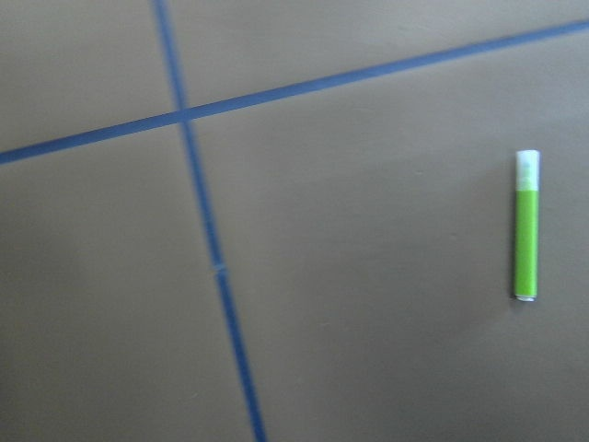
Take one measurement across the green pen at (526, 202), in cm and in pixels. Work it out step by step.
Actual size ≈ 13.5 cm
Edges: (525, 300), (528, 150)
Apparent size = sqrt((528 - 525)^2 + (300 - 150)^2) = 150 px
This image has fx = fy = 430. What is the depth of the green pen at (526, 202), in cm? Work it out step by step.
Distance from the camera = focal length * actual size / apparent size = 430 * 13.5 / 150 = 38.7 cm
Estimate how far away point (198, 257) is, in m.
0.367
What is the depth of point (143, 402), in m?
0.361
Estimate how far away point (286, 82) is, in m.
0.376
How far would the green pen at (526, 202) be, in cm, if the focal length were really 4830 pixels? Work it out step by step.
Distance from the camera = focal length * actual size / apparent size = 4830 * 13.5 / 150 = 434.7 cm
